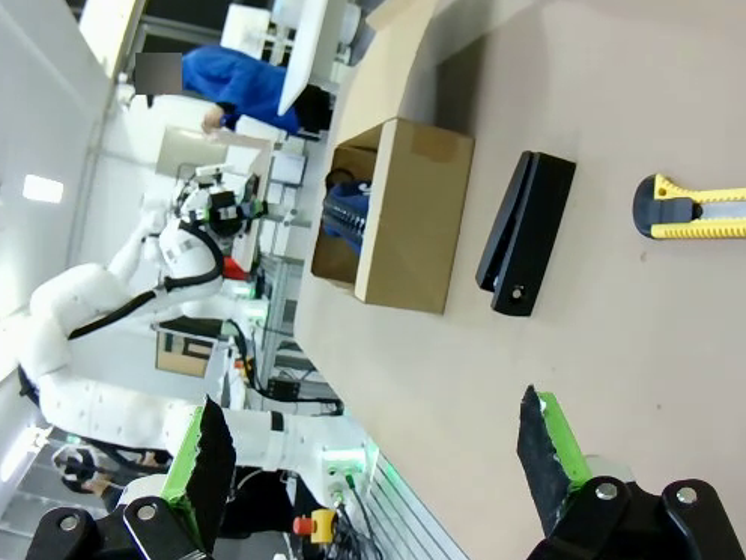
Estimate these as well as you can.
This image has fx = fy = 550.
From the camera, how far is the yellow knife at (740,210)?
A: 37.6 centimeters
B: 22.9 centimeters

B

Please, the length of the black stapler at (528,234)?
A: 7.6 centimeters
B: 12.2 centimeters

B

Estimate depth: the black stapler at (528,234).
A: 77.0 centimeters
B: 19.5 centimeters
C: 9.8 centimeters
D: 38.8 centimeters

D

